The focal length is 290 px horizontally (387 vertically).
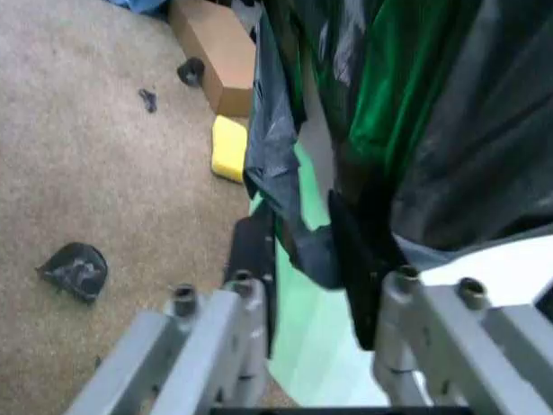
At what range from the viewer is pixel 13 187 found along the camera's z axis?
0.339m

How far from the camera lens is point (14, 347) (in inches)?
10.45

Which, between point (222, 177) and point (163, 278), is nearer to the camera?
point (163, 278)

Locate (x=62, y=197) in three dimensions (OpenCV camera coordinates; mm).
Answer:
(-275, -10, 364)

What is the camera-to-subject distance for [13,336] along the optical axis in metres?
0.269

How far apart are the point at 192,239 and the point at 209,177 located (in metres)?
0.119

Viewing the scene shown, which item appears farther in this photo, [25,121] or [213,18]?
[213,18]

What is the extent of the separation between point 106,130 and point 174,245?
18.8 centimetres

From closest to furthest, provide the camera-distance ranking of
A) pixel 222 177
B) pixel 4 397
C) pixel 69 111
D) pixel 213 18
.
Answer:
1. pixel 4 397
2. pixel 69 111
3. pixel 222 177
4. pixel 213 18

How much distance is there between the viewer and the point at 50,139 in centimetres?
39.7

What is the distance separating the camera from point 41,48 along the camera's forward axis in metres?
0.474

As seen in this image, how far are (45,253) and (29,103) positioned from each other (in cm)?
20.0

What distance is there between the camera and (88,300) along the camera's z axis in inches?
12.36

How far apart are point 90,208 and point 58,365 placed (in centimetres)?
15.7

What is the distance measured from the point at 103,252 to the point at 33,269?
69 mm

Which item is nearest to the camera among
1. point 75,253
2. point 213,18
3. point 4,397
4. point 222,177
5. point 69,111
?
point 4,397

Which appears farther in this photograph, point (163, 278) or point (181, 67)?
point (181, 67)

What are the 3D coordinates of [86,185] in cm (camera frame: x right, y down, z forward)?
(-26.0, -2.2, 39.0)

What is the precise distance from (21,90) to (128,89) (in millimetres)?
157

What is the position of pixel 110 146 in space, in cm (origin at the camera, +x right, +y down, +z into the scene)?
(-25.9, -7.1, 44.5)

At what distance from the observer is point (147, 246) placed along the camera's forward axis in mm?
391

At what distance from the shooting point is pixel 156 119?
0.529 metres

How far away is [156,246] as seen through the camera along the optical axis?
1.307ft
